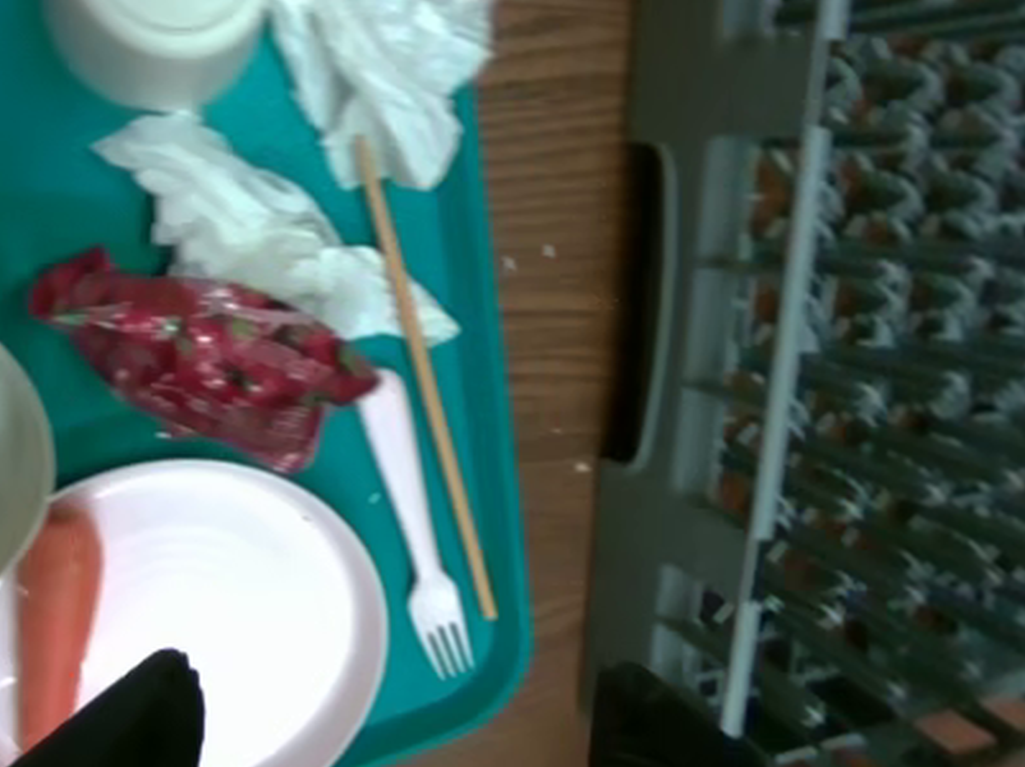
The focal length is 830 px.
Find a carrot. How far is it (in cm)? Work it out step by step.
Pixel: (57, 573)
Endpoints: (19, 628), (90, 628)
Apparent size = 90 - 19 = 71 px
Real size ≈ 2.7 cm
Depth = focal length * real size / apparent size = 830 * 2.7 / 71 = 31.6 cm
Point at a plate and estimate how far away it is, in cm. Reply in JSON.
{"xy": [238, 579], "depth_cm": 36.7}
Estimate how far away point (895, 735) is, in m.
0.46
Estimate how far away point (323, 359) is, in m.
0.29
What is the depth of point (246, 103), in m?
0.32
